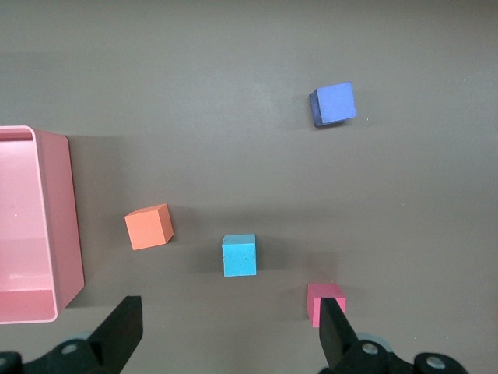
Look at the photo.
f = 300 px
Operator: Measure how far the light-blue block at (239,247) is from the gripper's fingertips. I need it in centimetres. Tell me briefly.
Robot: Close to 36.1 cm.
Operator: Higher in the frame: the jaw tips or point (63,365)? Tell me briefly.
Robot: In the frame, the jaw tips appear higher than point (63,365).
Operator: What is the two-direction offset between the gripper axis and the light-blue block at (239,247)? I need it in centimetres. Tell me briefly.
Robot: The gripper should go 1.1 cm left and 6.8 cm down.
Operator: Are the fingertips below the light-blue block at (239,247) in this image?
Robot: Yes.
